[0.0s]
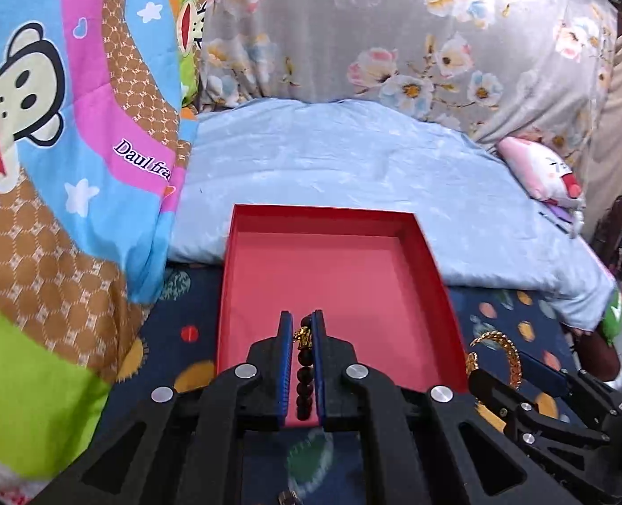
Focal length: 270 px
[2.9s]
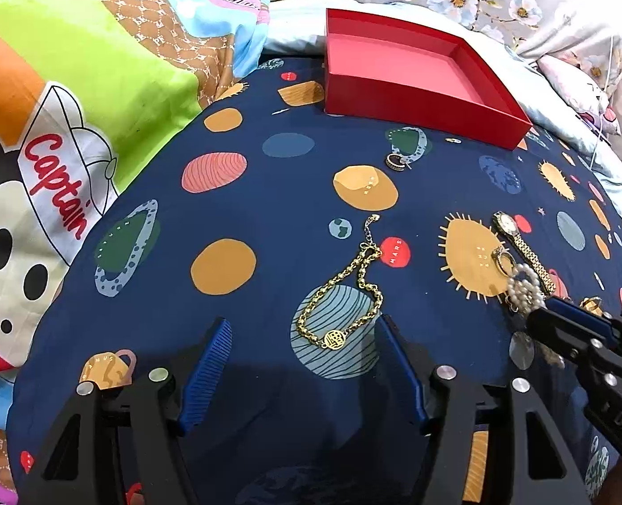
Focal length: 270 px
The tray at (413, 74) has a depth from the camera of 12 in.
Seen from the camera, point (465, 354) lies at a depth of 5 in.
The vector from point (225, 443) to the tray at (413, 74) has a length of 17 in.
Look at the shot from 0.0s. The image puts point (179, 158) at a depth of 18 in.
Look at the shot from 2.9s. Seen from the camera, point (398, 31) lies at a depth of 13 in.
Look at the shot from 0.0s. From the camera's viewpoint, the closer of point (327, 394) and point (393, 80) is point (327, 394).
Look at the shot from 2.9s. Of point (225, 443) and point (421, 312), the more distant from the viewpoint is point (421, 312).
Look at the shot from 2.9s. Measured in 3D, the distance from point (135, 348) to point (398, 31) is 20 in.
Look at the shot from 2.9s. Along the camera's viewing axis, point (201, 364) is 3 in out.
